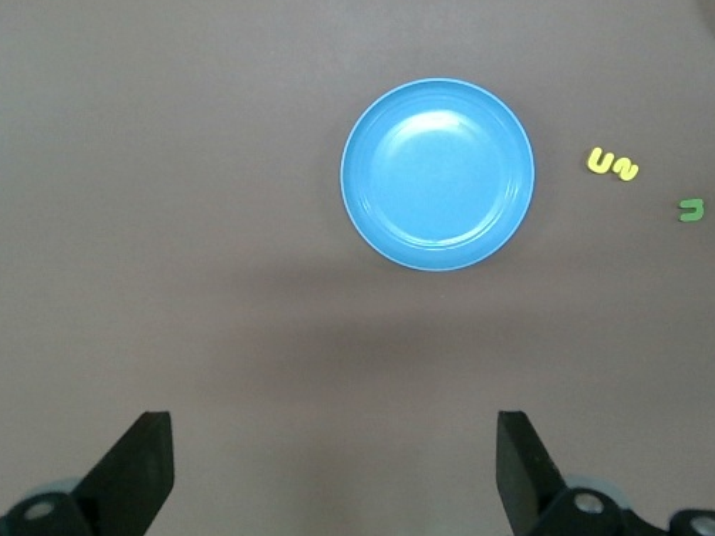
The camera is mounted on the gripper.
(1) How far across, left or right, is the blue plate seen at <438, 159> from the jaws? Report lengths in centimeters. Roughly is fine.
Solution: Right: 8 centimeters
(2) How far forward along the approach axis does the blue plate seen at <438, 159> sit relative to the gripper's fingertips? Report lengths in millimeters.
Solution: Roughly 421 millimeters
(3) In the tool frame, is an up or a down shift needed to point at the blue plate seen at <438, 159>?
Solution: Up
